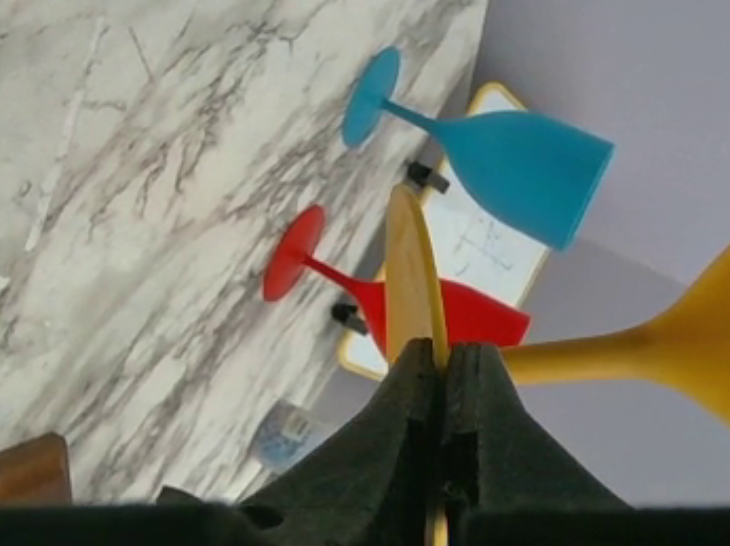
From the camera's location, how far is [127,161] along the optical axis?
0.35 m

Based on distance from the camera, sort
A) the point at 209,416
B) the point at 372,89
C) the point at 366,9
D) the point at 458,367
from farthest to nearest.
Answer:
the point at 209,416
the point at 372,89
the point at 366,9
the point at 458,367

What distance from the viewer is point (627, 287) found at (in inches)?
38.24

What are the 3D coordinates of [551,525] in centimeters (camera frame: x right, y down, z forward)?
(0.8, 1.0, 3.4)

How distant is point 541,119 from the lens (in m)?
0.53

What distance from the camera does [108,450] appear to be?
1.549 ft

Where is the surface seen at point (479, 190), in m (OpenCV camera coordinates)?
(0.075, -0.054, 0.535)

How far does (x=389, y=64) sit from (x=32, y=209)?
0.31 m

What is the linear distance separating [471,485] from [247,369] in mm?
552

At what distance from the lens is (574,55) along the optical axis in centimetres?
77.7

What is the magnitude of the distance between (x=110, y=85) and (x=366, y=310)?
11.13 inches

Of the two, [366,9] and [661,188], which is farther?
[661,188]

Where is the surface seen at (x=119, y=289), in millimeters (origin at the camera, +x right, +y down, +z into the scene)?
(-109, 7, 395)

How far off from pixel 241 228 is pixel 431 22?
0.24 m

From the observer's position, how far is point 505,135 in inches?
20.59

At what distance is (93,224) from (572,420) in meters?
0.66

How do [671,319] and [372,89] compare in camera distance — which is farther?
[372,89]

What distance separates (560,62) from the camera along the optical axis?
0.80 m

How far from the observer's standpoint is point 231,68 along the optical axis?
1.263 feet

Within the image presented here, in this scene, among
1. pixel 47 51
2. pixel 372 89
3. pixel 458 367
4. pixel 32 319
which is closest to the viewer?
pixel 458 367

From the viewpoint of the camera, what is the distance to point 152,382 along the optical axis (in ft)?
1.58

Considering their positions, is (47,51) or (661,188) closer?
(47,51)

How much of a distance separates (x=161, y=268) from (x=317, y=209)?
0.18 metres
